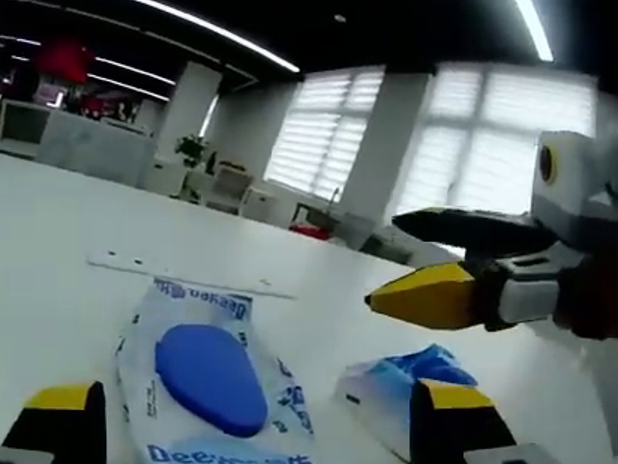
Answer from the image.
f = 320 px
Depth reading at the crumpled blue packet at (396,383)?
approx. 21.8 centimeters
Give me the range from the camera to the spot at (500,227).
approx. 21.1 centimeters
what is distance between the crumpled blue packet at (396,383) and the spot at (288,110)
approx. 507.0 centimeters
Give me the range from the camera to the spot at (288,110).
approx. 483.6 centimeters
